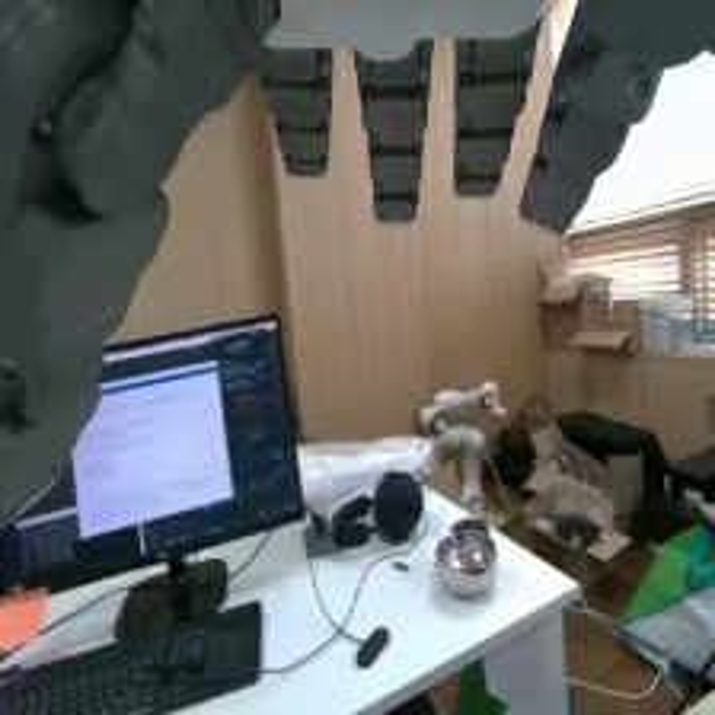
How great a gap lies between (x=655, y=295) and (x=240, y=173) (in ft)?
8.643

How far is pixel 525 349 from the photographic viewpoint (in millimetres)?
3329

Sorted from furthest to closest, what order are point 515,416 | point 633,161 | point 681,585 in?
1. point 515,416
2. point 633,161
3. point 681,585

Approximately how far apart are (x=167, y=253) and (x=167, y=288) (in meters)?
0.148

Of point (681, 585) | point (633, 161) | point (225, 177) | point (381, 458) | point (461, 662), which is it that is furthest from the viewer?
point (633, 161)

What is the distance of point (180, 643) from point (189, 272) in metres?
2.013

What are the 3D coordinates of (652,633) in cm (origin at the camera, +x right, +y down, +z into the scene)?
(106.0, 76.4, 158.1)

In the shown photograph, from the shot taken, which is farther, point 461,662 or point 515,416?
point 515,416

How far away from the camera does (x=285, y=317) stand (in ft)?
8.220

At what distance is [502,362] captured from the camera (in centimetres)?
325.5

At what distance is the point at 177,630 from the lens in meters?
0.761

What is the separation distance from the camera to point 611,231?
3.051 m

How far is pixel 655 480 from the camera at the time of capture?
2184 millimetres

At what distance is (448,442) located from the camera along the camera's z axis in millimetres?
2658

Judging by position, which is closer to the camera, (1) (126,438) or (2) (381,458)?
(1) (126,438)

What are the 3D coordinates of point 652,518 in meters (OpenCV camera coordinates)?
(1.421, 0.601, 2.119)

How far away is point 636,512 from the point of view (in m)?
2.173

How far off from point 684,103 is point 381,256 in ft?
6.179

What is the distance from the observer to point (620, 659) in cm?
164.0

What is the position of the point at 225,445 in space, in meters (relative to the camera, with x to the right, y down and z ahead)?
(-0.275, 0.136, 0.877)

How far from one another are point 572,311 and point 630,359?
19.97 inches

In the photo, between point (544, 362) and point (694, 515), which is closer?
point (694, 515)

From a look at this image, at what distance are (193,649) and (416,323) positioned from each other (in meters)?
2.145
